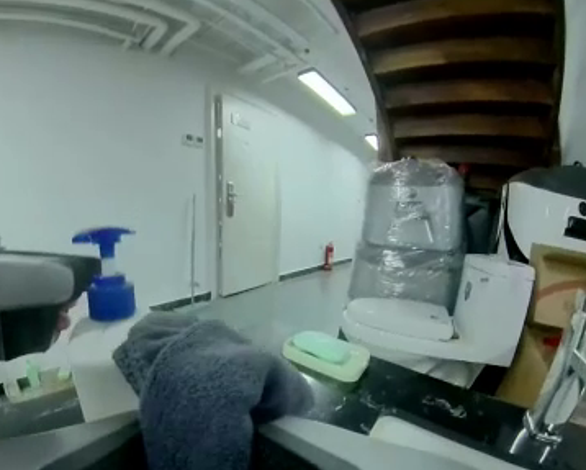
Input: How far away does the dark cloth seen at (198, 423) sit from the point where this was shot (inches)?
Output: 2.1
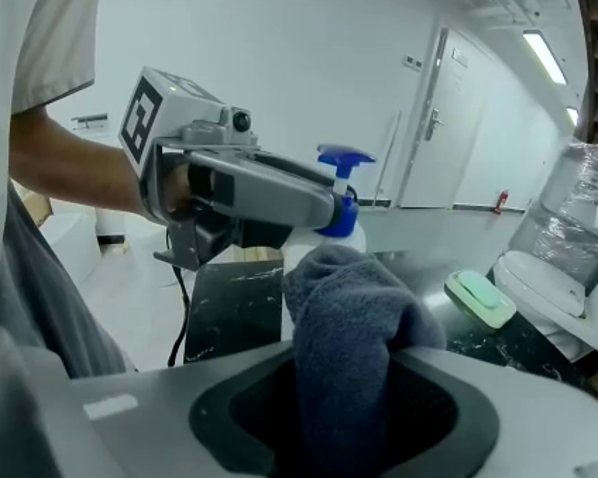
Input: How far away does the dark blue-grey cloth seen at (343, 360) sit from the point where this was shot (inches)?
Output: 2.7
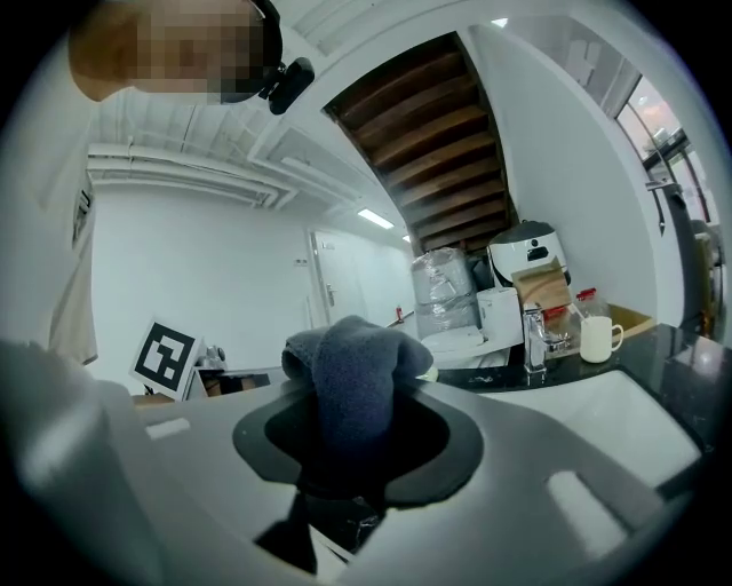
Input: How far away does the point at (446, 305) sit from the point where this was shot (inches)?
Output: 52.5
